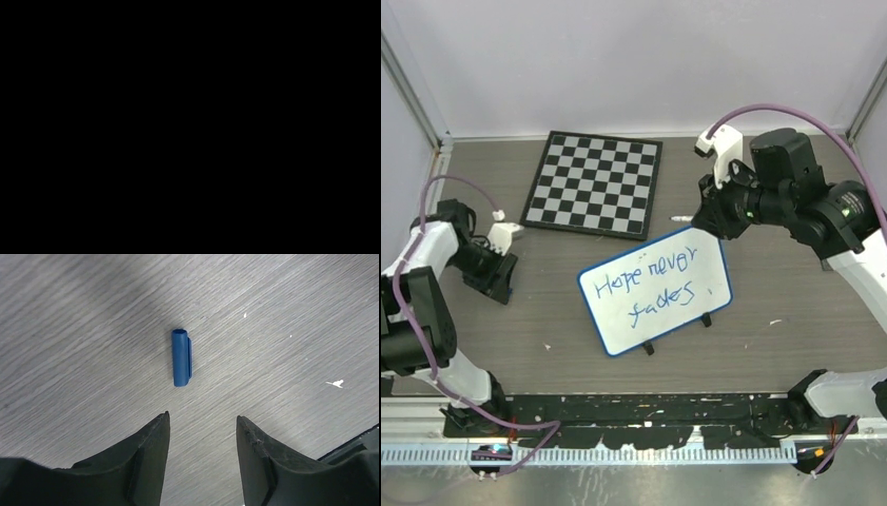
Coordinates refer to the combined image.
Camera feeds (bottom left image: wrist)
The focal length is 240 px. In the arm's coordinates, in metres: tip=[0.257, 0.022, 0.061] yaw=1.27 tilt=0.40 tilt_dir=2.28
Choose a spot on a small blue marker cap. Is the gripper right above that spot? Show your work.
Small blue marker cap: pixel (180, 357)
Going straight down, the gripper lands at: (189, 382)
Error right in the image ≈ -0.006 m
Error up in the image ≈ 0.021 m
Image right, in the arm's axes = (cos(yaw), sin(yaw)) = (cos(1.27), sin(1.27)) = (0.296, 0.955)
Image up, in the arm's axes = (-sin(yaw), cos(yaw)) = (-0.955, 0.296)
Move = error right · image right + error up · image up = -0.006 · (0.296, 0.955) + 0.021 · (-0.955, 0.296) = (-0.022, 0.000) m
New position = tip + move = (0.257, 0.022) + (-0.022, 0.000) = (0.235, 0.022) m
Length of the move = √((-0.022)² + 0.000²) = 0.022 m
Lined up (within 0.02 m)? 0.022 ≥ 0.02, so no
